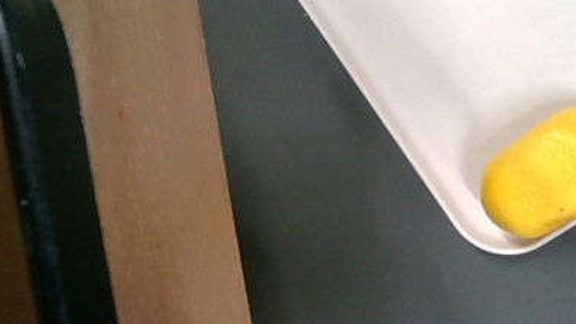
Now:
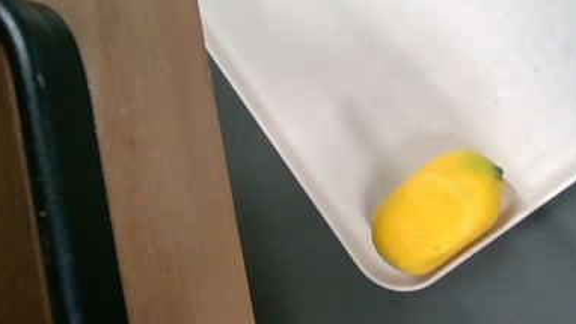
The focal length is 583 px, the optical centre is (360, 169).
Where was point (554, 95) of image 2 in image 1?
out of view
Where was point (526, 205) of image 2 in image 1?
out of view
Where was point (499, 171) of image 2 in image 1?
out of view
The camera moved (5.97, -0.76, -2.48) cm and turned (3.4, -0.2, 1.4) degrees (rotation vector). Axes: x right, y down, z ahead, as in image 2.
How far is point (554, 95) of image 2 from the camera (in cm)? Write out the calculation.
In image 1: out of view, so can't triangulate
Estimated depth: about 32.3 cm
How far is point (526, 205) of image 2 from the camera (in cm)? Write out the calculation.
In image 1: out of view, so can't triangulate
Estimated depth: about 32.9 cm
